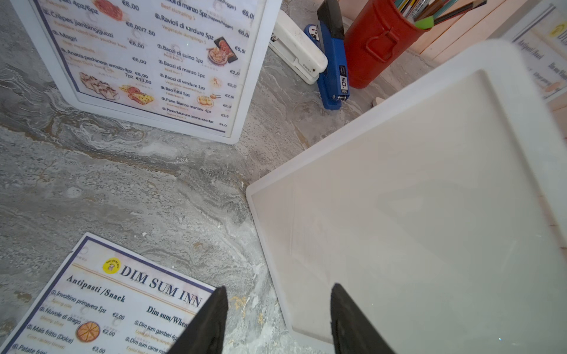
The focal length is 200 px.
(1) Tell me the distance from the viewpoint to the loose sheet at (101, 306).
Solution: About 17.1 cm.
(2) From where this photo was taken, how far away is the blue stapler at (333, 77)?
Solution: About 30.2 cm.
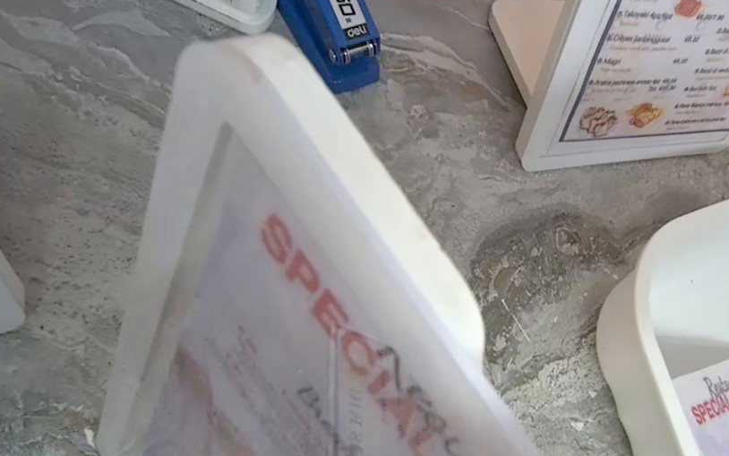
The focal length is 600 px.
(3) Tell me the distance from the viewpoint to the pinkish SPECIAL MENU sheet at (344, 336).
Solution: About 9.9 cm.
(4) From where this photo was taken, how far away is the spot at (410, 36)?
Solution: About 36.4 cm.
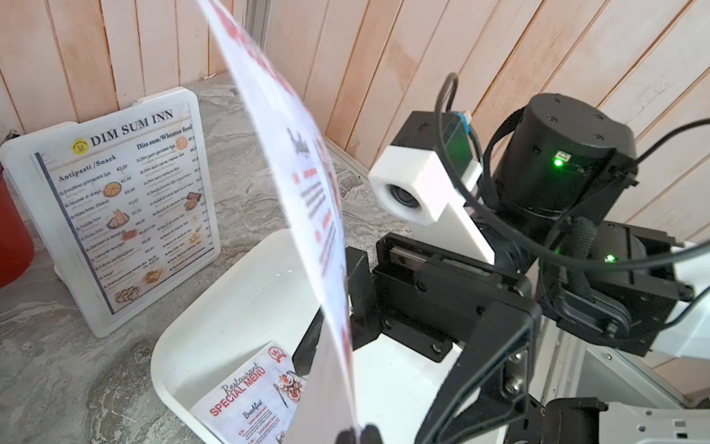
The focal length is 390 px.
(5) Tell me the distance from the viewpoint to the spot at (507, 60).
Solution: About 55.4 cm.
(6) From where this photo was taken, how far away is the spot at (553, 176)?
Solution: About 22.1 cm.
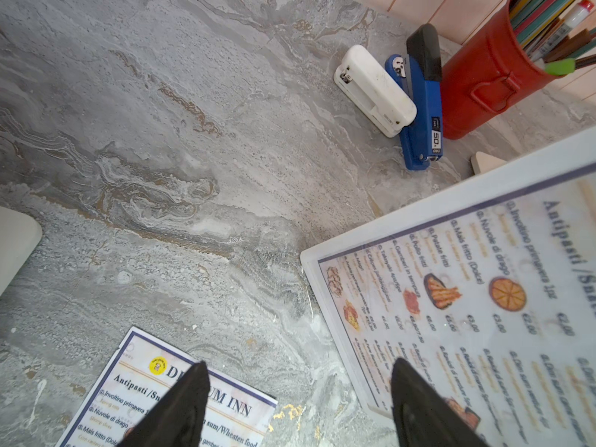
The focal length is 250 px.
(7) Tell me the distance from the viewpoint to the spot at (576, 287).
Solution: About 10.5 cm.
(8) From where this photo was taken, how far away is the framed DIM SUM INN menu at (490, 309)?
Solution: About 13.3 cm.
